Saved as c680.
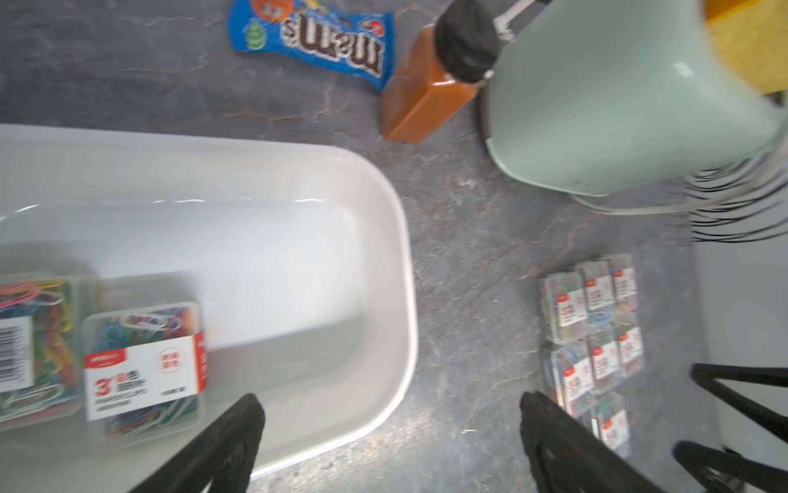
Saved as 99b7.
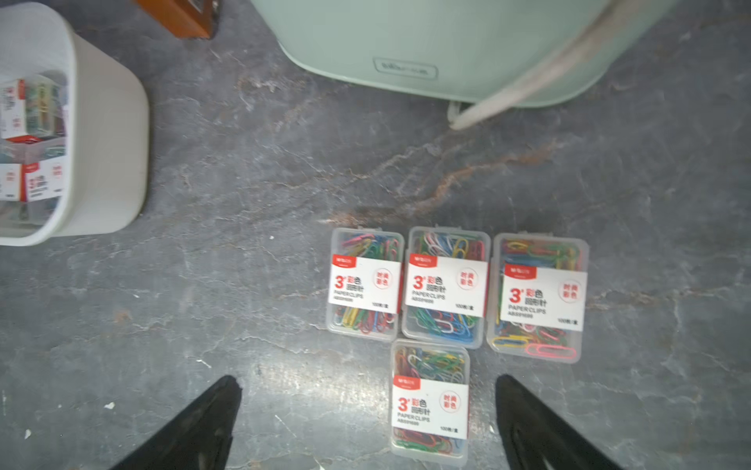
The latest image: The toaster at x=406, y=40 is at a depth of 135 mm.
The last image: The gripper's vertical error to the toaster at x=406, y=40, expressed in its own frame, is 111 mm up.
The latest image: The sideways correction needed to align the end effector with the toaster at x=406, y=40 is 18 mm to the right.
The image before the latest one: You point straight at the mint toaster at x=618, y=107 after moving 161 mm to the right and 84 mm up.
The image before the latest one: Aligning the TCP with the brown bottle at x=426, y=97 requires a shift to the right.
